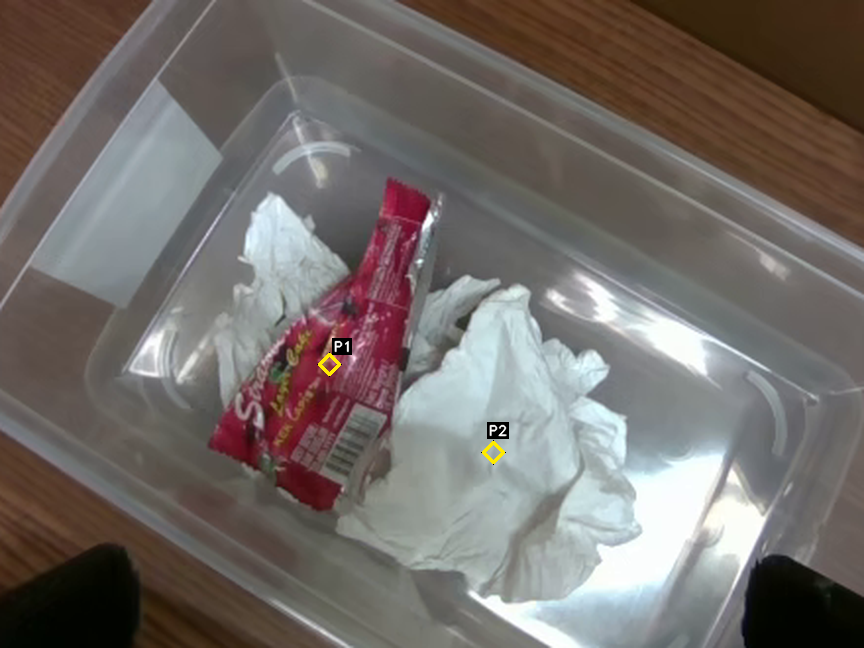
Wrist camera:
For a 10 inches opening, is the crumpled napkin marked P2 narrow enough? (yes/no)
Yes
